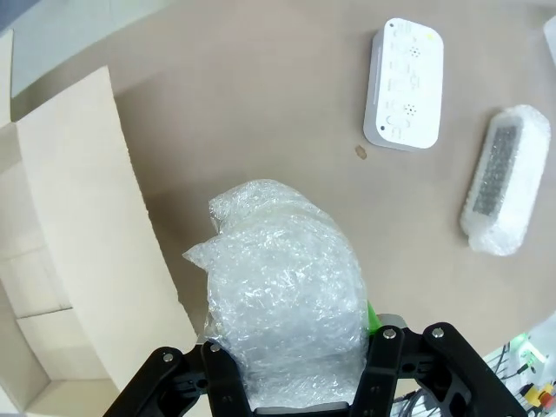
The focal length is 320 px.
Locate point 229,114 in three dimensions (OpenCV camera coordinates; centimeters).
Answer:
(-5.1, -10.5, 32.6)

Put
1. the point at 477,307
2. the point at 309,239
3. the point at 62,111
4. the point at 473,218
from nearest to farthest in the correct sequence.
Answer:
the point at 309,239 → the point at 62,111 → the point at 473,218 → the point at 477,307

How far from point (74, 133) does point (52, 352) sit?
374 millimetres

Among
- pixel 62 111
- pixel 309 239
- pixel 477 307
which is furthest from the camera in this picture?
pixel 477 307

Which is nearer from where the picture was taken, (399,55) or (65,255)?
(65,255)

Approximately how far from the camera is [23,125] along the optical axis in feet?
0.718

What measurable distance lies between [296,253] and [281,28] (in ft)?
0.979

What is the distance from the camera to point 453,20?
0.305 m

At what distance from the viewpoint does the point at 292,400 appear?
0.344 feet

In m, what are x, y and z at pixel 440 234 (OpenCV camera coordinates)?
(0.200, 0.027, 0.349)

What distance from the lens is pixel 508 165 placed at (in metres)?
0.272

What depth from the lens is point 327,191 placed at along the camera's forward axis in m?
0.340

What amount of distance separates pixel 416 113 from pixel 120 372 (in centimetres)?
39.3

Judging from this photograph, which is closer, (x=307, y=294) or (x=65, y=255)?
(x=307, y=294)

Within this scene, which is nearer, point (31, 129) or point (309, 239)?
point (309, 239)

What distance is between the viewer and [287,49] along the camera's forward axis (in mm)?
315

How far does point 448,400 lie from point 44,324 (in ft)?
1.672

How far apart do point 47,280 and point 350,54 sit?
1.606 ft

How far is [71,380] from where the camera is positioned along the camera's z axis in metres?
0.381

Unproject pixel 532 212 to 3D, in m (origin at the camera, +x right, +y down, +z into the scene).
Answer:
(0.366, 0.000, 0.345)

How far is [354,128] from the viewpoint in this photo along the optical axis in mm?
329

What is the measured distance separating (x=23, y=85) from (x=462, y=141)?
592 millimetres

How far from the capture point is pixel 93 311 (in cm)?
24.8
